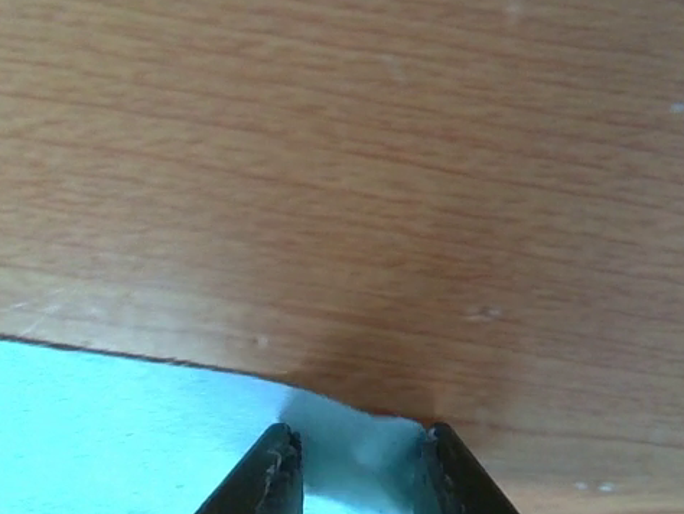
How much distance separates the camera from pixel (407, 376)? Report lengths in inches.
4 inches

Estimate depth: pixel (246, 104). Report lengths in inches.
3 inches

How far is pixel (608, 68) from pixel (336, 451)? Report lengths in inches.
3 inches

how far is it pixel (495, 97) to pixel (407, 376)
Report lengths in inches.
2 inches

